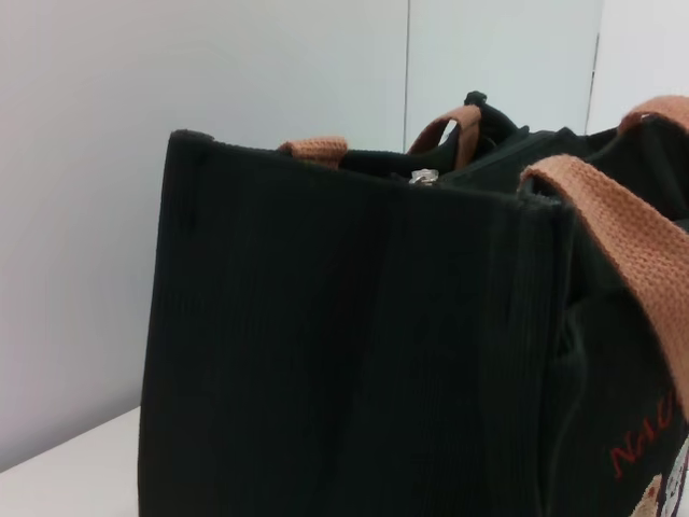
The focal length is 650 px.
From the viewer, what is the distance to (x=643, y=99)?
2.743 feet

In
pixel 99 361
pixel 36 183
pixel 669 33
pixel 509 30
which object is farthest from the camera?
pixel 669 33

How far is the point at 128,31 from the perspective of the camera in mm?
376

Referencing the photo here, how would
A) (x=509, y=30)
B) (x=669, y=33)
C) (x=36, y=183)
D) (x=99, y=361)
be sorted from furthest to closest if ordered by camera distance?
1. (x=669, y=33)
2. (x=509, y=30)
3. (x=99, y=361)
4. (x=36, y=183)

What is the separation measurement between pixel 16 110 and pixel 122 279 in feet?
0.391

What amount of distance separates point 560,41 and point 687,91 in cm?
17.7

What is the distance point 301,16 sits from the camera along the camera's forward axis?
0.460 metres

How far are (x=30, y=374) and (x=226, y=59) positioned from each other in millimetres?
228

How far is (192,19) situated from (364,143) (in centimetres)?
18.7

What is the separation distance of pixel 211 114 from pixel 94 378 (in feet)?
0.610

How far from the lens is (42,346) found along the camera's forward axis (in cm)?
39.1

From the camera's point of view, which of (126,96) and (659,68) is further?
(659,68)

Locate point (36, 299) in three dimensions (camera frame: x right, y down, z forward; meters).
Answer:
(-0.173, 0.022, 0.381)

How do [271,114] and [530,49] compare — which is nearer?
[271,114]

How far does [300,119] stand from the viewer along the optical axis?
486 millimetres

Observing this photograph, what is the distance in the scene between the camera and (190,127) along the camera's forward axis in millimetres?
420

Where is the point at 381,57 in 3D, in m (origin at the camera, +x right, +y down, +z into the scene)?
(0.036, -0.165, 0.532)

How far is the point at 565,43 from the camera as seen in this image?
77.9 centimetres

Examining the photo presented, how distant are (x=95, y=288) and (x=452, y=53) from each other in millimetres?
384

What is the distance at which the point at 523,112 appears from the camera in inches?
29.18

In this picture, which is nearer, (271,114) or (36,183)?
(36,183)

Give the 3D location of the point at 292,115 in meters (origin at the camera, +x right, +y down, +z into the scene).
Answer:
(-0.033, -0.106, 0.479)

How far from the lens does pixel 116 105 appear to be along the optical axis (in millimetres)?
382
